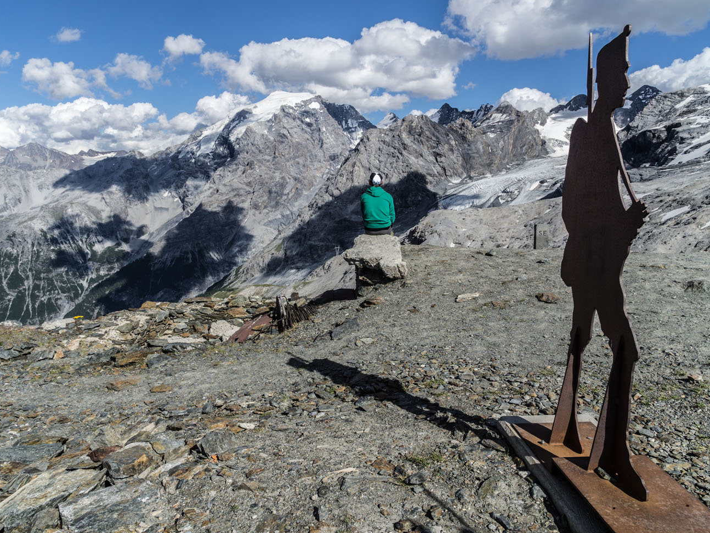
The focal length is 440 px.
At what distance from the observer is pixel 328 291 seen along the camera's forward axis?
15.7m

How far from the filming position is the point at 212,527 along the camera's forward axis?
4.24 metres

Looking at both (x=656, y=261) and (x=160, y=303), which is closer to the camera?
(x=656, y=261)

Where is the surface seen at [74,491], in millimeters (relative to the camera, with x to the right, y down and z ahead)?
(-3126, 2509, 4781)

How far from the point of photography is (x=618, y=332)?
177 inches

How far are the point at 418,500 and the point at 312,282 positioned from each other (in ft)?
101

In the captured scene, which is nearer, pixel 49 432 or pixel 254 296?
pixel 49 432

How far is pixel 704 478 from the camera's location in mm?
4639

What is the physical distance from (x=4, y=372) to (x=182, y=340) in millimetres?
4482

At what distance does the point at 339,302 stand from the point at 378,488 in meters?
9.76

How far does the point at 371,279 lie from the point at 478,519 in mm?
10805

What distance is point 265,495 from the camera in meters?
4.70

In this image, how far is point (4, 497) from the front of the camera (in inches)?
196

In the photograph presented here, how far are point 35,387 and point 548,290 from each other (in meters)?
13.4

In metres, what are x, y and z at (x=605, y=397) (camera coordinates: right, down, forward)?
(2.47, 1.29, 4.51)

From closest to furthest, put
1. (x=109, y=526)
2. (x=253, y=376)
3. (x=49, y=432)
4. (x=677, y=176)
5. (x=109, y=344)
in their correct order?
(x=109, y=526), (x=49, y=432), (x=253, y=376), (x=109, y=344), (x=677, y=176)

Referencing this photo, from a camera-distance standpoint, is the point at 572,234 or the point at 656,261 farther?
the point at 656,261

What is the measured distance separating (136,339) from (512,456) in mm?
12642

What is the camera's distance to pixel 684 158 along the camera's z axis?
61.9m

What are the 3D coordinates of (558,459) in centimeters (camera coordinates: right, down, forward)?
(215, 205, 482)

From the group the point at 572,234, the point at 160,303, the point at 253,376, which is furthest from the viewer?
the point at 160,303

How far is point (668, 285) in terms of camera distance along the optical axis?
1193 centimetres

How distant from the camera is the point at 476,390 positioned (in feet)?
24.1
